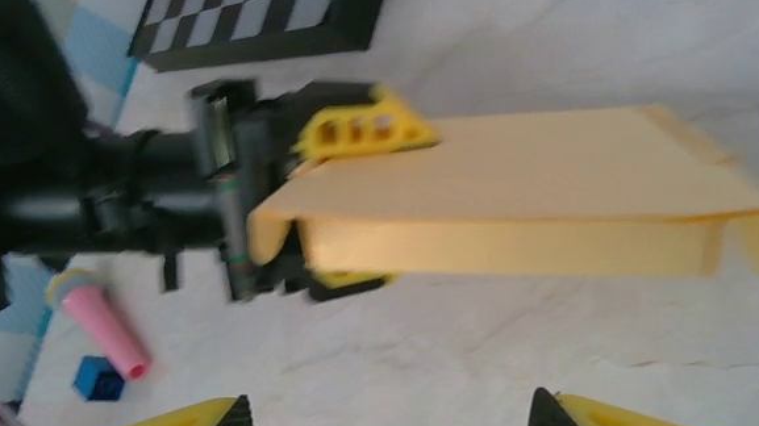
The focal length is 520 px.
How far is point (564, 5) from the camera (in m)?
0.324
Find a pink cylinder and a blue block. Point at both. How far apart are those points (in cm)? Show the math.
Pink cylinder: at (100, 329), depth: about 50.3 cm
Blue block: at (96, 378), depth: about 48.0 cm
Offset across the image: about 4.2 cm
Depth offset = 50.3 - 48.0 = 2.3 cm
Distance = sqrt(offset across the image^2 + depth offset^2) = sqrt(4.2^2 + 2.3^2) = 4.8 cm
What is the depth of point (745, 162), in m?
0.243
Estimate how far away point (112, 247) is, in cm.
23.4
